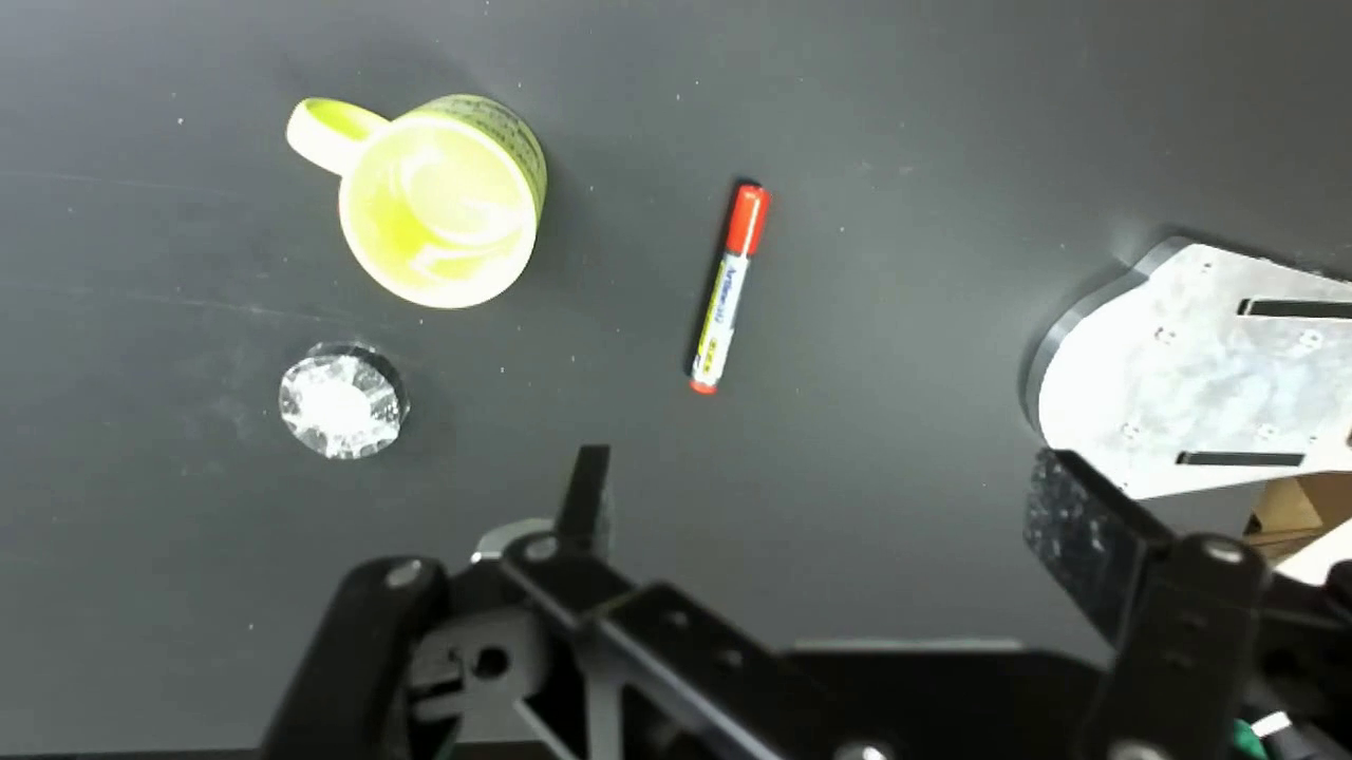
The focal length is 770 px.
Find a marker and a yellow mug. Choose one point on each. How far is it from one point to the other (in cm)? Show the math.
Marker: at (753, 198), depth ≈ 43.8 cm
Yellow mug: at (438, 167), depth ≈ 42.2 cm
Offset in the image plane ≈ 17.3 cm
Depth offset = 43.8 - 42.2 = 1.6 cm
Total distance = √(offset in the image plane² + depth offset²) = √(17.3² + 1.6²) = 17.4 cm
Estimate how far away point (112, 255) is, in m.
0.44
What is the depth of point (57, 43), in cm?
39.1
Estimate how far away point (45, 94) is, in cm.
40.1
